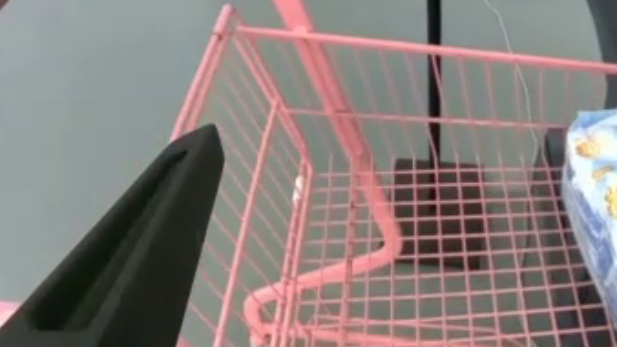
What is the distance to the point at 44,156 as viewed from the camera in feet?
5.038

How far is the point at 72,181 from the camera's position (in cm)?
147.7

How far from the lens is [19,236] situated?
1.389 m

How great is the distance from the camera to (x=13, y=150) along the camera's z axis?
1.553 meters

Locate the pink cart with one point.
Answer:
(431,61)

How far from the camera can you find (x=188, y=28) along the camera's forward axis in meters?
1.823

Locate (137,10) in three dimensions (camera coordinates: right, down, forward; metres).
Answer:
(-0.490, -0.477, 1.899)

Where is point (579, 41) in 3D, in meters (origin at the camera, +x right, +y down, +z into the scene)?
(0.746, -0.365, 1.590)

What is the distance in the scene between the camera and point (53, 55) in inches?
70.21

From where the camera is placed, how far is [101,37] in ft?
5.969

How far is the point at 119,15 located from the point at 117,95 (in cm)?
35.2

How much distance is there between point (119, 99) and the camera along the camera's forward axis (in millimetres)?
1642

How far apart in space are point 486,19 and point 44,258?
4.106 ft
